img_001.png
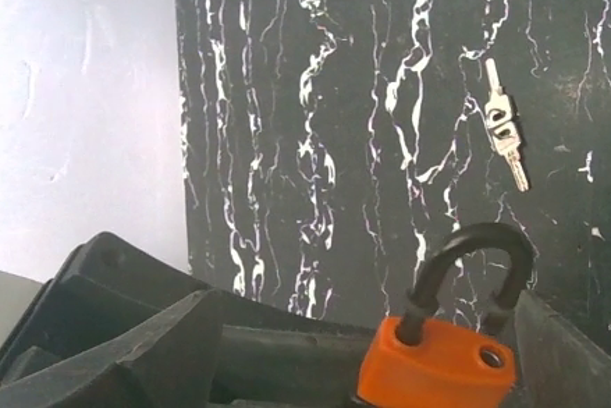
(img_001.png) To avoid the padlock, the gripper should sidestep left.
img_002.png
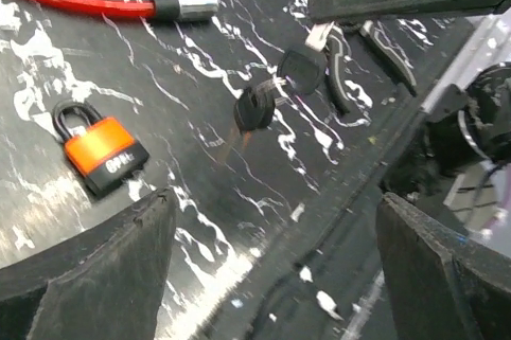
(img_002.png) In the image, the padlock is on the left.
